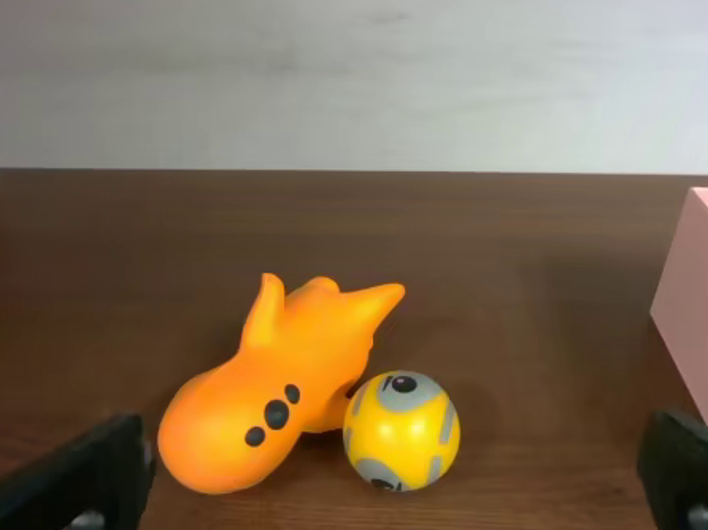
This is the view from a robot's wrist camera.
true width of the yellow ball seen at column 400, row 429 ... 5.6 cm
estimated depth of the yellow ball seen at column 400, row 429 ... 23.5 cm
